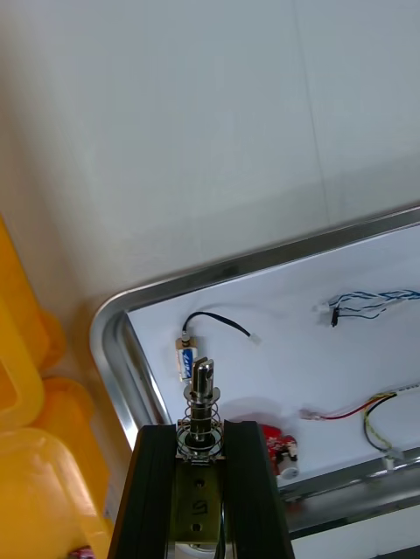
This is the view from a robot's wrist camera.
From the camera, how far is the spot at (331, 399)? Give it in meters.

about 0.291 m

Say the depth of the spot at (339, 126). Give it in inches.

about 9.2 in

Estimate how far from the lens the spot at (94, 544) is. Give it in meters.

about 0.231 m

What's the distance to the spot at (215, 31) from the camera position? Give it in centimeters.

about 21.3 cm

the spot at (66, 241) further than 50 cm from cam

nope

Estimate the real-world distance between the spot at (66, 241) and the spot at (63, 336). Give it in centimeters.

about 7.2 cm

